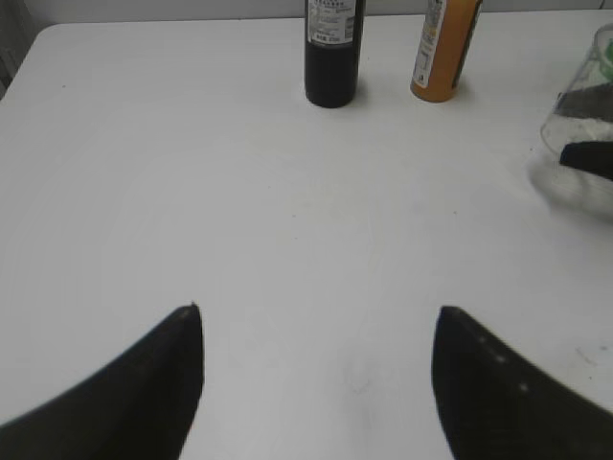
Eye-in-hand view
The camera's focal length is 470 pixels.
Is this statement false or true: the wine bottle at <333, 48> is not to the left of the juice?
[A] false
[B] true
Answer: A
To drag the juice away from the wine bottle at <333, 48>, should I pull it rightward in the picture?
[A] no
[B] yes
Answer: B
